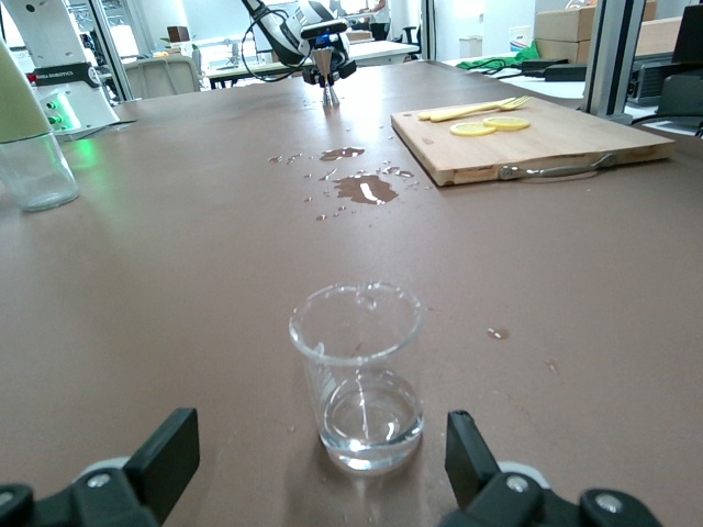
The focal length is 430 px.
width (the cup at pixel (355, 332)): 5.3 cm
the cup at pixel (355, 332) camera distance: 23.9 cm
